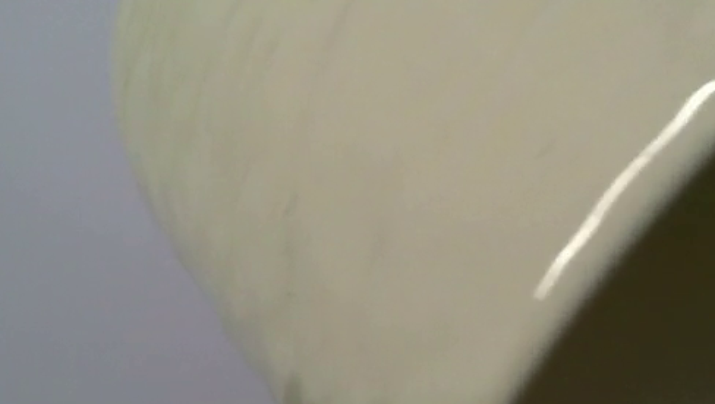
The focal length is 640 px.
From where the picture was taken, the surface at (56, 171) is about 44.8 cm away.
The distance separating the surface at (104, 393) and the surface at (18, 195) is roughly 14.6 cm.
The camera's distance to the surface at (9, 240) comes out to 44.9 cm.
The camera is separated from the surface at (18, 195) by 44.9 cm.
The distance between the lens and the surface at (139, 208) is 44.3 cm.
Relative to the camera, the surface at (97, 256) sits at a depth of 44.4 cm.
